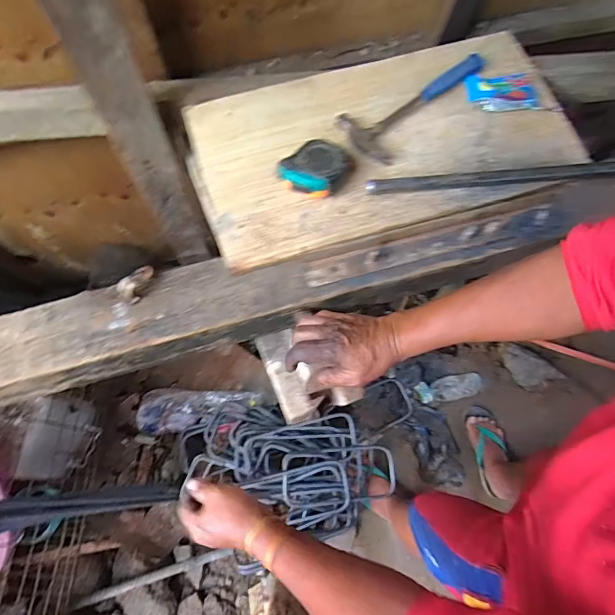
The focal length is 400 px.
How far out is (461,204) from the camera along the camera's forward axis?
59.3 centimetres

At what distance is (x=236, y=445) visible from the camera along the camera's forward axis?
112.5cm

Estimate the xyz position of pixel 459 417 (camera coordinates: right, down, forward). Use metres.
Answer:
(0.487, 0.350, 1.281)

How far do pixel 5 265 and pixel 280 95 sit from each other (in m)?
1.070

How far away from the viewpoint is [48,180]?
3.194 feet

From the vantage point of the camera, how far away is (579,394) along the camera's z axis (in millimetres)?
1276

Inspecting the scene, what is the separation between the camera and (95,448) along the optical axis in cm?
111.8

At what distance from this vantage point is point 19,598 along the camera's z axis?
37.98 inches

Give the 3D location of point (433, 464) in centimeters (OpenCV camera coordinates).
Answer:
(39.1, 48.8, 124.4)

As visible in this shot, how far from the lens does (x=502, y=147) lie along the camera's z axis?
613 mm

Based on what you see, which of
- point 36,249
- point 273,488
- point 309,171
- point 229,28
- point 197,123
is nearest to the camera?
point 309,171

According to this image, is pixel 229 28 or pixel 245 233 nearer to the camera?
pixel 245 233

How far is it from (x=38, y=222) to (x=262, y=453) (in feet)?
2.932

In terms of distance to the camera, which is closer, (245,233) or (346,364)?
(346,364)

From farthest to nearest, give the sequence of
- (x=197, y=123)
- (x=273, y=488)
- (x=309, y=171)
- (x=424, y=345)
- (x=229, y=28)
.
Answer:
(x=273, y=488) → (x=229, y=28) → (x=197, y=123) → (x=309, y=171) → (x=424, y=345)

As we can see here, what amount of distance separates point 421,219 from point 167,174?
1.627 ft

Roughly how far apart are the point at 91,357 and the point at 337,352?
1.087 ft

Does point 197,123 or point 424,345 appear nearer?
point 424,345

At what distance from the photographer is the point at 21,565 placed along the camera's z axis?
1025 millimetres

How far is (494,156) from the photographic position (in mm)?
610

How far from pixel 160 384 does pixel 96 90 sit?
0.857 m

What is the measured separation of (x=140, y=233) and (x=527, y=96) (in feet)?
3.583

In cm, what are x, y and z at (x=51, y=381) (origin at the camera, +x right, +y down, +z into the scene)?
(-36.1, 10.4, 56.6)
